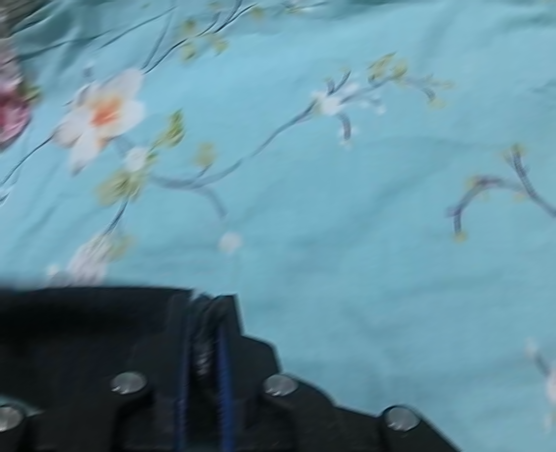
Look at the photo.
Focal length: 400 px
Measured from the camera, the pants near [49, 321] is 17.9 cm away.
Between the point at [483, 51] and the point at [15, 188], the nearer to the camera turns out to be the point at [483, 51].
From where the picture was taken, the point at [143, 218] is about 25.2 cm away.
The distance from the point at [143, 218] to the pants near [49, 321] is 9.7 cm.
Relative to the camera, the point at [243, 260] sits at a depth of 21.1 cm.
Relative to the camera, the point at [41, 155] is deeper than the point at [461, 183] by 13.3 cm.
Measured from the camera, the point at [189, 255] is 22.5 cm away.
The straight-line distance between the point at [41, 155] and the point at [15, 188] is 4.1 cm.
